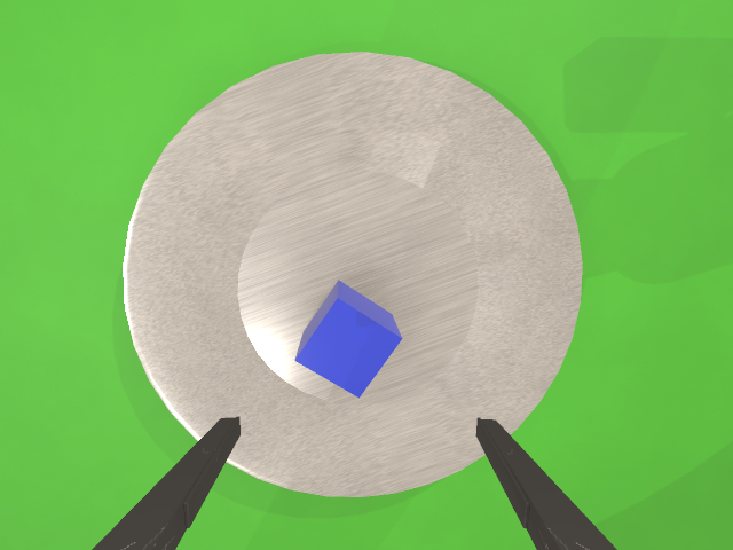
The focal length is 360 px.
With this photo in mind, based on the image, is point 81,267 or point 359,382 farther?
point 81,267

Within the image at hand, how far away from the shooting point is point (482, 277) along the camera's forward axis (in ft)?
0.69

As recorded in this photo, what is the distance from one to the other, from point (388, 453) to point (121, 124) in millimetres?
235

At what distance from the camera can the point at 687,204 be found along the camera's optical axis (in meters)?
0.21

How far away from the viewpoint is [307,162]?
7.36 inches

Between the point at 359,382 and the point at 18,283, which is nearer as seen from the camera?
the point at 359,382

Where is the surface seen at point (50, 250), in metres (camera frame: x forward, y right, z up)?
(0.195, -0.172, 0.013)

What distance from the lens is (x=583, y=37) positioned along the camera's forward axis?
189mm

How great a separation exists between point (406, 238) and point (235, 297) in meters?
0.10

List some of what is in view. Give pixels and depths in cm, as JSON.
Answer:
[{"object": "cube", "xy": [348, 339], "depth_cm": 17.2}, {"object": "plate", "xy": [373, 220], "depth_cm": 19.9}]

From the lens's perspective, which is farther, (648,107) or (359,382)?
(648,107)

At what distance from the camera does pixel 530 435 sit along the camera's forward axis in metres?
0.24

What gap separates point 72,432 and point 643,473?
378mm

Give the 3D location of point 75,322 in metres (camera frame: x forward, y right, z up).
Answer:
(0.204, -0.166, -0.027)

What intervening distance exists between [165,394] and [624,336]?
277mm

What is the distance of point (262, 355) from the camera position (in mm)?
211

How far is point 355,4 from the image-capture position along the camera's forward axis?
179 millimetres

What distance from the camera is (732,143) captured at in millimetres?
206
